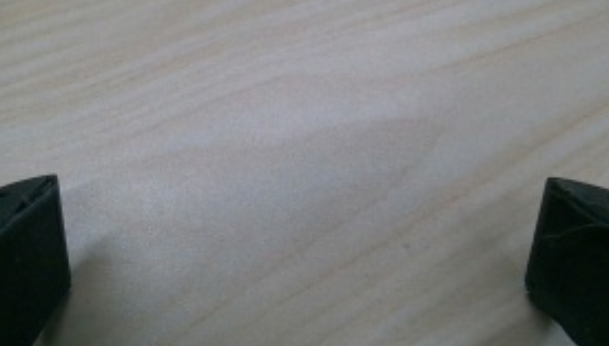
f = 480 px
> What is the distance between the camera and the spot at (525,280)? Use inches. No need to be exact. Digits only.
4
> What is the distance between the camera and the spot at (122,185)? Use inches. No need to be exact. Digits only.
4
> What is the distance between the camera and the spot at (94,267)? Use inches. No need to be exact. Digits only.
4
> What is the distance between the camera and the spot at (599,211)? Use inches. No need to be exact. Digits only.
3
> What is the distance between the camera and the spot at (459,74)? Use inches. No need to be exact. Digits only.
5
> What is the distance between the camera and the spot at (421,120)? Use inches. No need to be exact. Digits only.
5
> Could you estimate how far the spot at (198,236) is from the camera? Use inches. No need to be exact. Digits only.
4
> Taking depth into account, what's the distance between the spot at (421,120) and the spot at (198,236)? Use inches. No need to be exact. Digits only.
2
